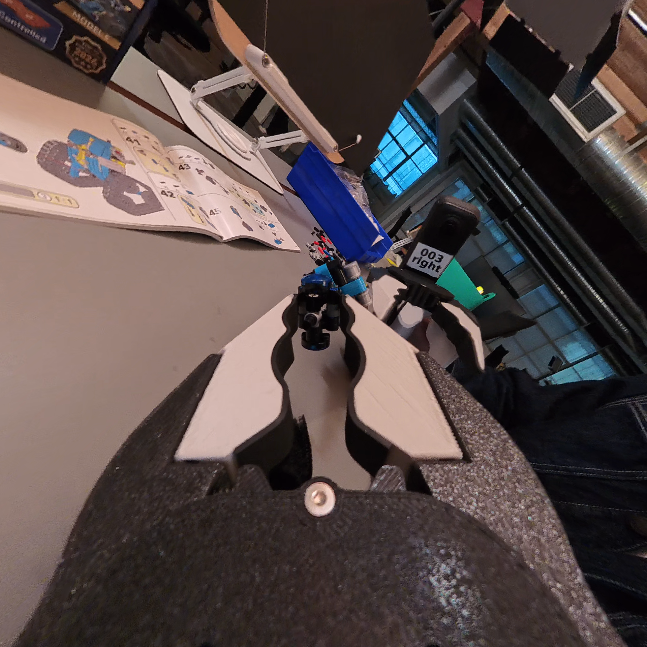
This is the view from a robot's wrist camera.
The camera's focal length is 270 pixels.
1. The open instruction booklet at 140,182: how much farther than the grey table at 105,332?
(1) 8 cm (2) 5 cm
1
2. Of the two, the spot at 367,414 and the blue bin at 336,206, which one is farther back?
(1) the blue bin at 336,206 (2) the spot at 367,414
1
3. Estimate, in the real 3D scene, the distance from the open instruction booklet at 140,182 to the spot at 133,279.
(1) 10 cm (2) 3 cm (3) 6 cm
1
4. How far away from the viewer does the spot at 78,1 sit?
(1) 82 cm (2) 53 cm (3) 34 cm (4) 22 cm
4
